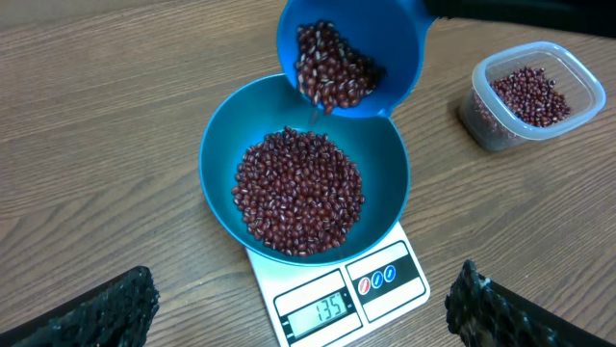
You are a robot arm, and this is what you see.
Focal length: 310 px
**Question:** In this image, how far are the gripper's fingertips from the small blue scoop at <393, 48>?
1: 10.2 centimetres
2: 5.0 centimetres
3: 14.7 centimetres
4: 7.1 centimetres
**Answer:** 3: 14.7 centimetres

**Question:** What is the lateral distance, with direction, from the gripper tips to the teal bowl at <217, 165>?
1: right 7.7 centimetres
2: left 7.7 centimetres
**Answer:** 2: left 7.7 centimetres

**Question:** I'm aiming for the white scale at <386, 275>: left or right from here?
1: right
2: left
**Answer:** 1: right

**Question:** In end-effector terms, how much left/right and up/down until the tool tip points at the display at <322, 308>?
1: right 1.3 centimetres / up 15.9 centimetres
2: right 1.3 centimetres / down 15.9 centimetres
**Answer:** 2: right 1.3 centimetres / down 15.9 centimetres

**Question:** Tell me the distance between the camera and the white scale at <386, 275>.
1: 87.6 centimetres
2: 51.3 centimetres
3: 149.6 centimetres
4: 30.0 centimetres
**Answer:** 4: 30.0 centimetres

**Question:** If the gripper moves 30 centimetres in the direction it points, is it still short of the display at <322, 308>, or not?
1: No
2: Yes
**Answer:** 1: No

**Question:** Robot, how far forward along the tool axis is the teal bowl at <217, 165> from your fingertips?
1: 11.9 centimetres
2: 16.8 centimetres
3: 23.8 centimetres
**Answer:** 2: 16.8 centimetres

